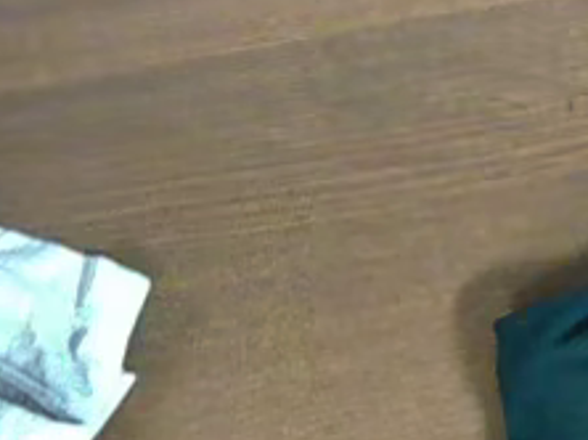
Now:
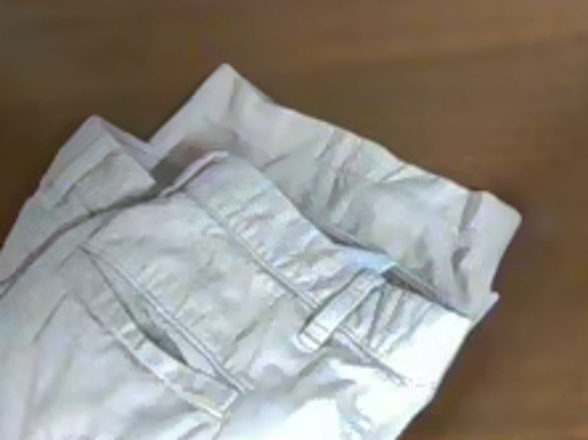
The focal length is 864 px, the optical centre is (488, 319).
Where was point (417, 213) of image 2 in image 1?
[20, 293]
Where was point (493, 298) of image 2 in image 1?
[128, 379]
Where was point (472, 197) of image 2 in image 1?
[88, 265]
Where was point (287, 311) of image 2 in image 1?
out of view
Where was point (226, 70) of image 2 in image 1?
out of view
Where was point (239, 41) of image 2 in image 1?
out of view
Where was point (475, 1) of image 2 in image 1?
[64, 25]
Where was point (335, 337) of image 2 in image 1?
out of view
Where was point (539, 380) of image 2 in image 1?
out of view
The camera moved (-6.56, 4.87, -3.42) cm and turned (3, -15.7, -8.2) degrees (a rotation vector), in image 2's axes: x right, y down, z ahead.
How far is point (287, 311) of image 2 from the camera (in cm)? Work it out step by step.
Same point in image 1: out of view, so can't triangulate
Depth ≈ 44.7 cm
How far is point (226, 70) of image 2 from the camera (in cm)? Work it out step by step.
Same point in image 1: out of view, so can't triangulate
Depth ≈ 57.2 cm
